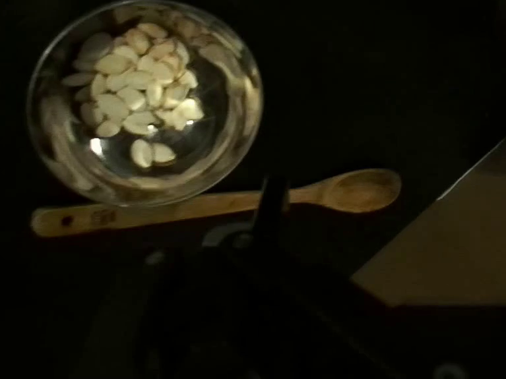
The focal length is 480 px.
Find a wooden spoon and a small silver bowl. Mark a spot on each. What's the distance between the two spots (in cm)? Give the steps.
Wooden spoon: at (361, 193), depth ≈ 44.6 cm
Small silver bowl: at (216, 131), depth ≈ 30.8 cm
Gap across the image ≈ 11.7 cm
Depth gap = 44.6 - 30.8 = 13.8 cm
Distance = sqrt(gap across the image^2 + depth gap^2) = sqrt(11.7^2 + 13.8^2) = 18.1 cm
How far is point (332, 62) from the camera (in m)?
0.37
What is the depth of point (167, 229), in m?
0.37
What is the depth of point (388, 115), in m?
0.43
